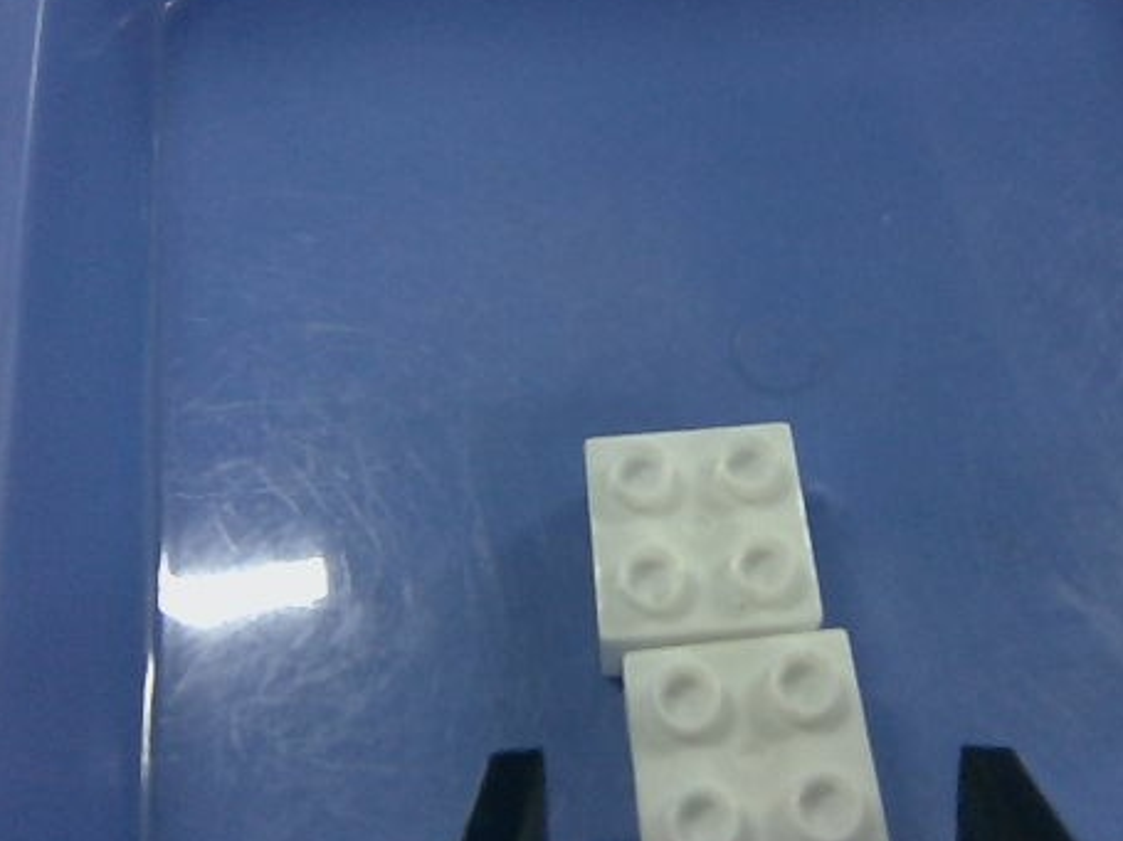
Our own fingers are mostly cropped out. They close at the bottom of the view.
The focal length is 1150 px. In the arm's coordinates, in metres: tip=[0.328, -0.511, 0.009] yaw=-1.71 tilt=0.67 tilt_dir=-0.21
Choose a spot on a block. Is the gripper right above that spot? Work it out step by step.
Block: pixel (756, 792)
Spot straight below the gripper: (751, 810)
Gap right in the image: about 0.000 m
Gap up in the image: about 0.001 m
Image right, in the arm's axes = (cos(yaw), sin(yaw)) = (cos(-1.71), sin(-1.71)) = (-0.139, -0.990)
Image up, in the arm's axes = (-sin(yaw), cos(yaw)) = (0.990, -0.139)
Move = gap right * image right + gap up * image up = 0.000 * (-0.139, -0.990) + 0.001 * (0.990, -0.139) = (0.001, 0.000) m
New position = tip + move = (0.328, -0.511) + (0.001, 0.000) = (0.329, -0.511) m
Length of the move = sqrt(0.001^2 + 0.000^2) = 0.001 m
Lined up (within 0.02 m)? 0.001 < 0.02, so yes
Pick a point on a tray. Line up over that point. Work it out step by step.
Tray: pixel (406, 151)
Spot straight below the gripper: (751, 810)
Gap right in the image: about -0.061 m
Gap up in the image: about 0.128 m
Image right, in the arm's axes = (cos(yaw), sin(yaw)) = (cos(-1.71), sin(-1.71)) = (-0.139, -0.990)
Image up, in the arm's axes = (-sin(yaw), cos(yaw)) = (0.990, -0.139)
Move = gap right * image right + gap up * image up = -0.061 * (-0.139, -0.990) + 0.128 * (0.990, -0.139) = (0.135, 0.043) m
New position = tip + move = (0.328, -0.511) + (0.135, 0.043) = (0.463, -0.468) m
Length of the move = sqrt(0.135^2 + 0.043^2) = 0.142 m
Lined up already (within 0.02 m)? 0.142 >= 0.02, so no
